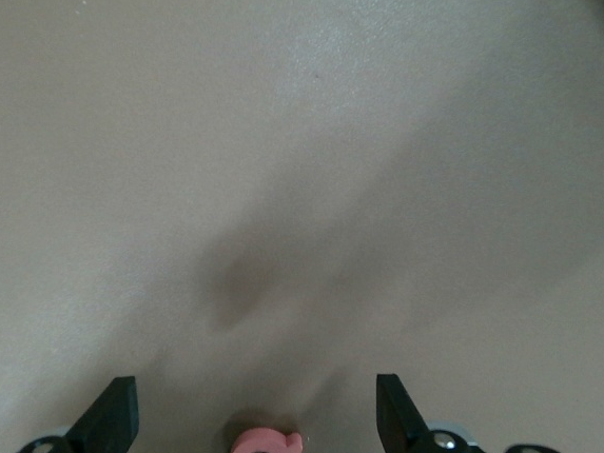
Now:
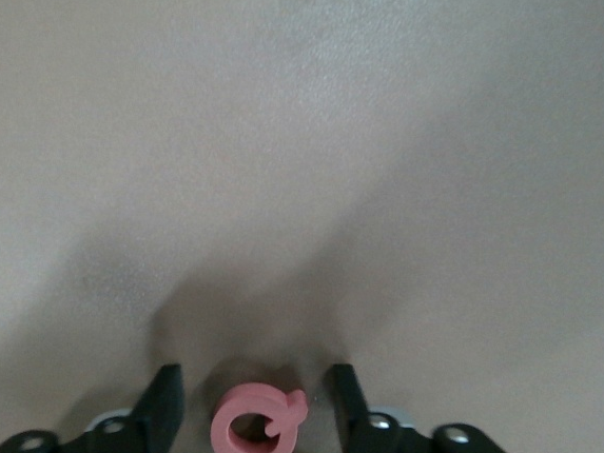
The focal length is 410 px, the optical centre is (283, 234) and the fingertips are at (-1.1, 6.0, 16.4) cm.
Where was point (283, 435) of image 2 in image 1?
out of view
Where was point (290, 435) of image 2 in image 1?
out of view
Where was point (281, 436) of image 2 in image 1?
out of view
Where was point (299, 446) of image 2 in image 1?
out of view
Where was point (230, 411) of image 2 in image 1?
[243, 450]
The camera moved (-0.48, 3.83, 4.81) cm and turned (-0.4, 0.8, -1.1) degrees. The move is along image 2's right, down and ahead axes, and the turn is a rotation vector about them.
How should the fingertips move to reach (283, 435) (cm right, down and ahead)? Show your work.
In image 1: out of view, so can't triangulate
Depth ~ 15.1 cm
Right of the camera = (x - centre x) * depth / focal length = (283 - 283) * 15.1 / 410 = 0.0 cm
Down from the camera = (y - centre y) * depth / focal length = (435 - 234) * 15.1 / 410 = 7.4 cm
Offset = (right, down, depth) - fingertips = (0.0, 7.4, 15.1) - (-1.1, 6.0, 16.4) = (1.1, 1.4, -1.3) cm
Between the fingers? maybe
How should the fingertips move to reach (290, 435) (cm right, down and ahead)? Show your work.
In image 1: out of view, so can't triangulate
Depth ~ 15.1 cm
Right of the camera = (x - centre x) * depth / focal length = (290 - 283) * 15.1 / 410 = 0.3 cm
Down from the camera = (y - centre y) * depth / focal length = (435 - 234) * 15.1 / 410 = 7.4 cm
Offset = (right, down, depth) - fingertips = (0.3, 7.4, 15.1) - (-1.1, 6.0, 16.4) = (1.4, 1.4, -1.3) cm
Between the fingers? maybe
